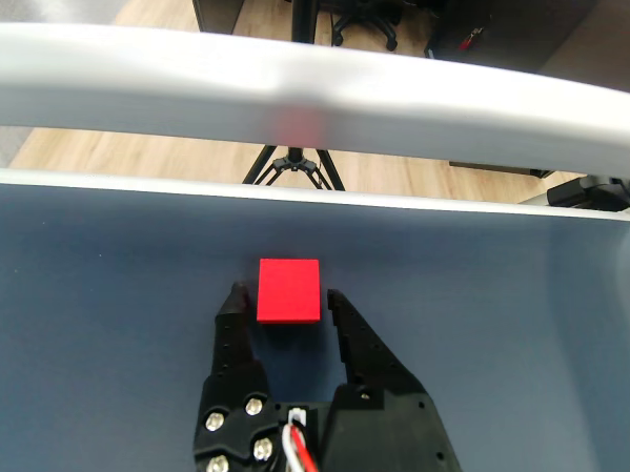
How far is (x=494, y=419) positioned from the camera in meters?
0.151

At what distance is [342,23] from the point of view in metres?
1.425

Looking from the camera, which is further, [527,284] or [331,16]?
[331,16]

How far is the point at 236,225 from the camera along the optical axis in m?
0.179

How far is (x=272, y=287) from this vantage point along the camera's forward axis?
134mm

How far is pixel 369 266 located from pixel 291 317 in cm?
7.0

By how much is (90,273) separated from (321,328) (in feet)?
0.482

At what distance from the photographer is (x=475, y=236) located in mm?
192

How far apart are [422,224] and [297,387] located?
13.6 centimetres

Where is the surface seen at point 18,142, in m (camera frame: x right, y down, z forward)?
(-1.082, -0.341, 0.898)

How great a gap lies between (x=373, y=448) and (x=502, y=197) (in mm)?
1345

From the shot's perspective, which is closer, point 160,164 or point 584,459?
point 584,459

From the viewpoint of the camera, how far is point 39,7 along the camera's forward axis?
3.206ft

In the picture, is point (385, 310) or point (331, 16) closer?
point (385, 310)

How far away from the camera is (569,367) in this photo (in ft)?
0.544

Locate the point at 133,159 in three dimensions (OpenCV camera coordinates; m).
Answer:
(-0.675, -0.284, 0.942)

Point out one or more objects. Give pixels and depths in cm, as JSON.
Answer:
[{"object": "cube", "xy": [288, 290], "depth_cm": 13.4}]

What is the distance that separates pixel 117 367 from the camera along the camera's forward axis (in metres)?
0.143
